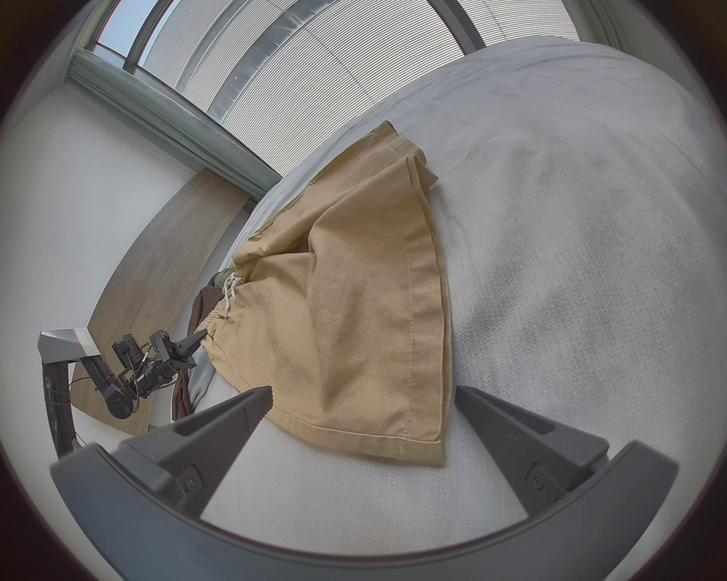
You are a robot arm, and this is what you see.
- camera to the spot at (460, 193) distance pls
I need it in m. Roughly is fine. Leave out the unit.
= 0.14
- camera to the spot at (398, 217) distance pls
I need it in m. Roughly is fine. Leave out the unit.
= 0.13
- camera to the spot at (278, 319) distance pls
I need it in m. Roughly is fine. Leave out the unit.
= 0.22
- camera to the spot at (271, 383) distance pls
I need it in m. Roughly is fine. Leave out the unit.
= 0.18
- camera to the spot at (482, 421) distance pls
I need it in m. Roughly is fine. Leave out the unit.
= 0.06
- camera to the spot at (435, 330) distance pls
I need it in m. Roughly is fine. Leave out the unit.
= 0.10
